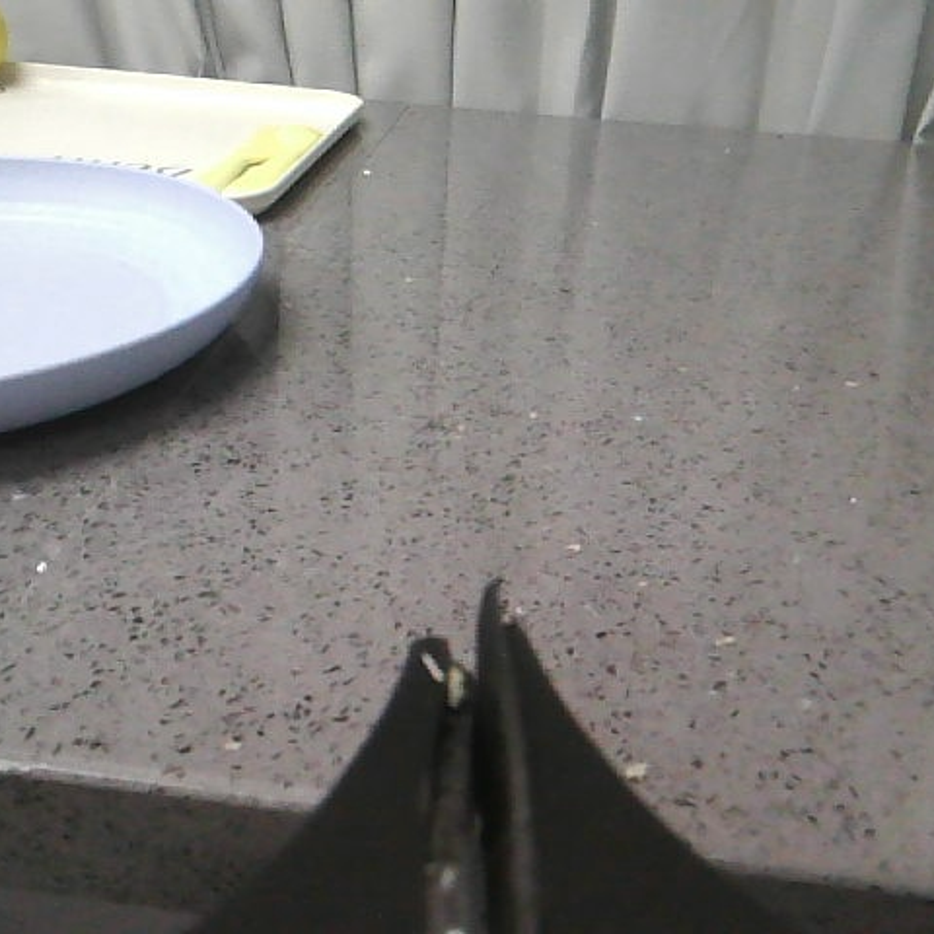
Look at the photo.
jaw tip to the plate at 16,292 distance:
12.4 in.
